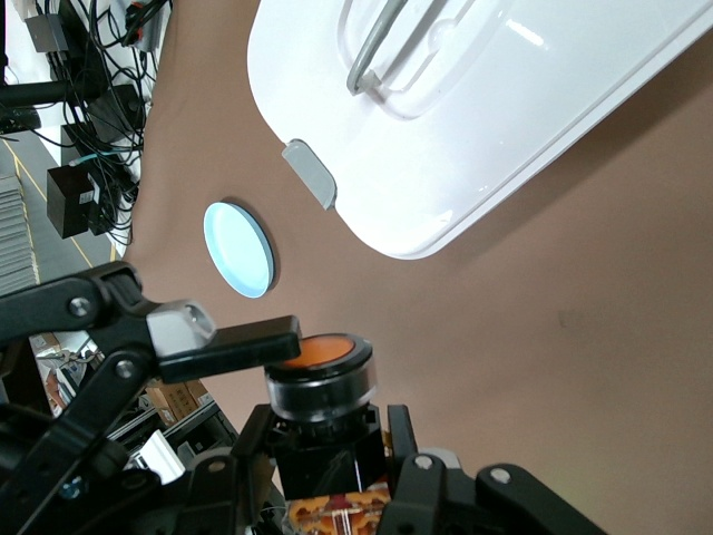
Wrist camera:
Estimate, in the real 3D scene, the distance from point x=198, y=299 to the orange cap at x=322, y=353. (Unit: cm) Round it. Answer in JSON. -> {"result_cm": 94}
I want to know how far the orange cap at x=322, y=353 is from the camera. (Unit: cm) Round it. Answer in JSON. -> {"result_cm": 14}
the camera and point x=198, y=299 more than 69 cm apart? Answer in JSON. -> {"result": true}
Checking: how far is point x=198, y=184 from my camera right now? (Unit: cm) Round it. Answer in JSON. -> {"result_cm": 80}
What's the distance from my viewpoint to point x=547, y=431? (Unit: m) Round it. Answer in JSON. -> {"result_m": 0.51}
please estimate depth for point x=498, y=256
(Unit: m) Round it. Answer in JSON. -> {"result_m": 0.46}
